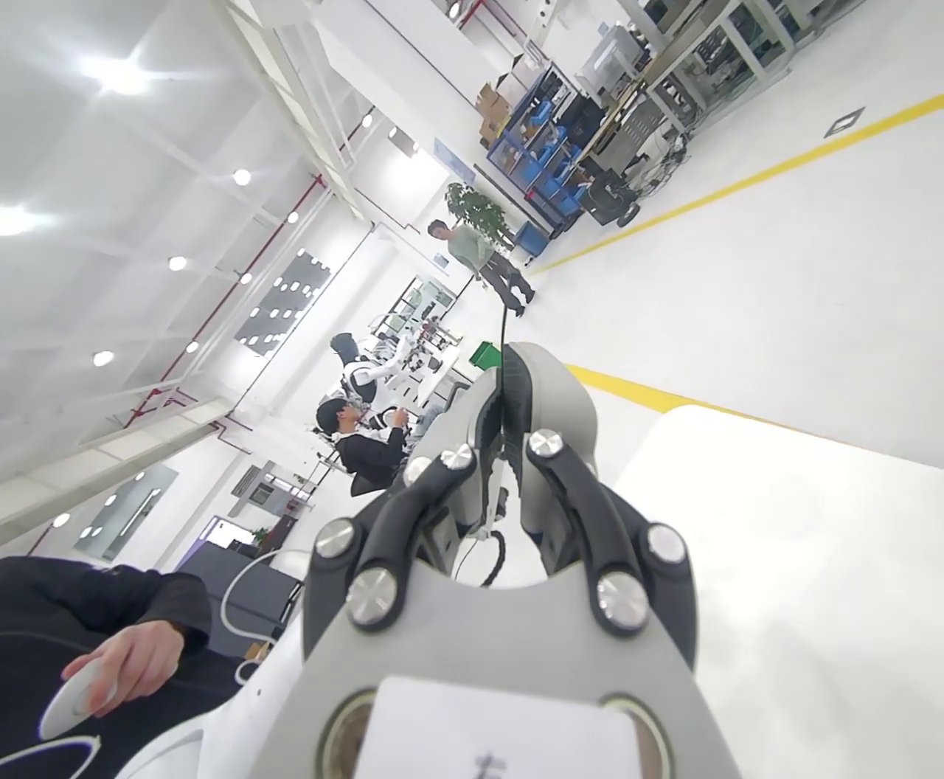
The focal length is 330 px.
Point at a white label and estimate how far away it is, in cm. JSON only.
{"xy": [502, 738], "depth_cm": 4.3}
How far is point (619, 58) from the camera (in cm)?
313.8
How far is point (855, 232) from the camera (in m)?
1.216
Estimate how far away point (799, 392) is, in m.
1.037
